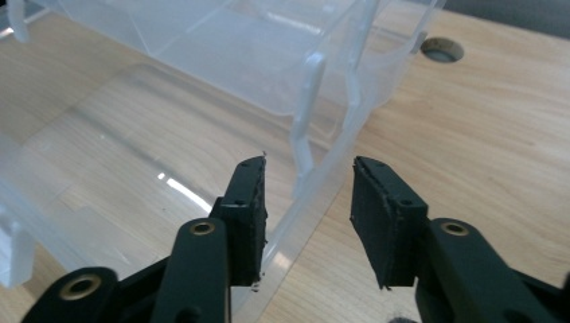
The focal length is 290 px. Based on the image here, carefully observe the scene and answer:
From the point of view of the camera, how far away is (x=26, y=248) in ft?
0.55

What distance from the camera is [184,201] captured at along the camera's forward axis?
0.833 feet

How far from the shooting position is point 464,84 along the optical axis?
0.31 meters

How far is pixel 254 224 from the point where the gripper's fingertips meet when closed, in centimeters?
4.0

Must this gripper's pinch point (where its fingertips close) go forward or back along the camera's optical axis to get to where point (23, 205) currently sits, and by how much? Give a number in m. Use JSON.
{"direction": "forward", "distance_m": 0.047}

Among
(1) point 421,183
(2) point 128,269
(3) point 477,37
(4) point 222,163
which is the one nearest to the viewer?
(2) point 128,269

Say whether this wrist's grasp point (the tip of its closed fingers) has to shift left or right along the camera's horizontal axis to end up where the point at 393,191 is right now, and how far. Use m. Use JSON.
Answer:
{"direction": "right", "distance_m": 0.021}

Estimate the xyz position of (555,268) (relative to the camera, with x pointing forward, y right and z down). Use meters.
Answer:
(0.207, 0.193, 0.076)

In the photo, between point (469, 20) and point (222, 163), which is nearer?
point (222, 163)

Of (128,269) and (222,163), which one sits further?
(222,163)

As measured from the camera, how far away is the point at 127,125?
310 millimetres

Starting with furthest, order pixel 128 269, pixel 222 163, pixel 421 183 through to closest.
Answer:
1. pixel 222 163
2. pixel 421 183
3. pixel 128 269

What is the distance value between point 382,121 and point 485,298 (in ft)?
0.85

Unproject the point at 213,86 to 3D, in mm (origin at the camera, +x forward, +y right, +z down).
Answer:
(337, -82, -86)

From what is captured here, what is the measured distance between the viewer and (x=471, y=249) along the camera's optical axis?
2.43 inches

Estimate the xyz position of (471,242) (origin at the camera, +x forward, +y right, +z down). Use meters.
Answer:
(0.064, 0.041, 0.018)

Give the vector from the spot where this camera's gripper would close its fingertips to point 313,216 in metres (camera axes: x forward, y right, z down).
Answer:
(0.126, 0.015, 0.038)

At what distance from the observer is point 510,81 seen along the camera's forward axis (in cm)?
31.3

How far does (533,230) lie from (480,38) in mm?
250

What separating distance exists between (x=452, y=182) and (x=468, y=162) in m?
0.03

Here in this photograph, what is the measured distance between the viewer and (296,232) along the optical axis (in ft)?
0.76

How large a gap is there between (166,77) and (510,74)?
392 mm

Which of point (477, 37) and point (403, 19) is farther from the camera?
point (403, 19)

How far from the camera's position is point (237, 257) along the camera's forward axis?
7.8 cm

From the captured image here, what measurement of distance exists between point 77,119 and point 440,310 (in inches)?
14.79

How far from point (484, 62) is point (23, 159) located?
0.51 metres

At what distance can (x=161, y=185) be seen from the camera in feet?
0.87
